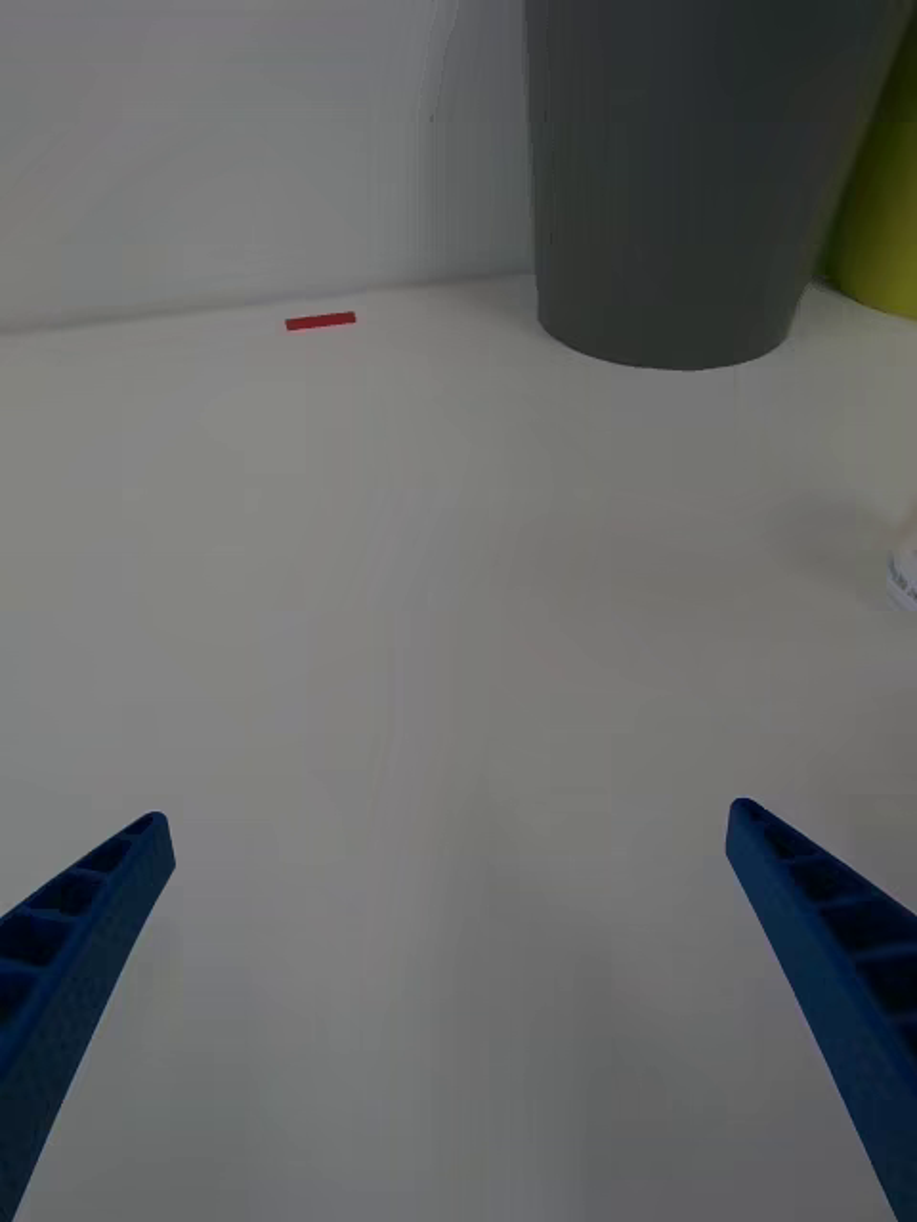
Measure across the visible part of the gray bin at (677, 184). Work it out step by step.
Actual span ≈ 15.9 cm
Edge pixels: (533, 184), (843, 184)
Span in pixels = 843 - 533 = 310 px
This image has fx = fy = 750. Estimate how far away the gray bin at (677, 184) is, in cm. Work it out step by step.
Depth = focal length · actual span / span in pixels = 750 · 15.9 / 310 = 38.5 cm
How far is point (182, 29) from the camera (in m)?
0.41
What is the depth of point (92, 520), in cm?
33.2
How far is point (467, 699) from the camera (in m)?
0.25
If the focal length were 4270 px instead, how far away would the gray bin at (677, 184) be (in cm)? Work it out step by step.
Depth = focal length · actual span / span in pixels = 4270 · 15.9 / 310 = 219.0 cm
